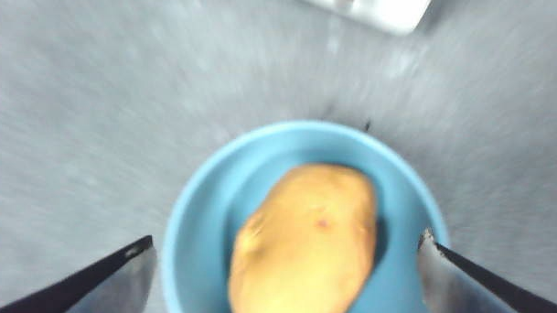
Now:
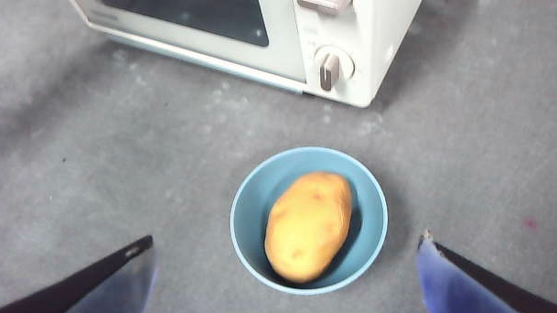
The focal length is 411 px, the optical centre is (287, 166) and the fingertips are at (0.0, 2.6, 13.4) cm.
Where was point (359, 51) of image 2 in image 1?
out of view
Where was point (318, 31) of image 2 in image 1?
out of view
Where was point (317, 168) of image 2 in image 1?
[321, 157]
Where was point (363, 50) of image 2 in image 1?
out of view
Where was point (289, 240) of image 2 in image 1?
[271, 304]
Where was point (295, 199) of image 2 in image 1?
[284, 225]
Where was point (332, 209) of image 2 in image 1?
[348, 249]
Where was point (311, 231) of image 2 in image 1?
[311, 291]
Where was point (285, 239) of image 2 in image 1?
[265, 302]
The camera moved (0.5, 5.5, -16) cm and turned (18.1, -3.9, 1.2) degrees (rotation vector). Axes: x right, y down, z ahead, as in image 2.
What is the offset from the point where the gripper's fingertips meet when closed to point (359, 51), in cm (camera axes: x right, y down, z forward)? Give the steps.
Same point in image 1: out of view, so can't triangulate
Estimated depth ≈ 32.9 cm
Right of the camera = (x - centre x) * depth / focal length = (359 - 287) * 32.9 / 411 = 5.8 cm
Down from the camera = (y - centre y) * depth / focal length = (51 - 166) * 32.9 / 411 = -9.2 cm
Offset = (right, down, depth) - fingertips = (5.8, -9.2, 32.9) - (0.0, 2.6, 13.4) = (5.8, -11.8, 19.5) cm
Is that point where the fingertips would close? no
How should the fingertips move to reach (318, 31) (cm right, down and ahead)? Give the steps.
Same point in image 1: out of view, so can't triangulate
Estimated depth ≈ 32.8 cm
Right of the camera = (x - centre x) * depth / focal length = (318 - 287) * 32.8 / 411 = 2.5 cm
Down from the camera = (y - centre y) * depth / focal length = (31 - 166) * 32.8 / 411 = -10.8 cm
Offset = (right, down, depth) - fingertips = (2.5, -10.8, 32.8) - (0.0, 2.6, 13.4) = (2.5, -13.4, 19.4) cm
Is that point where the fingertips would close? no
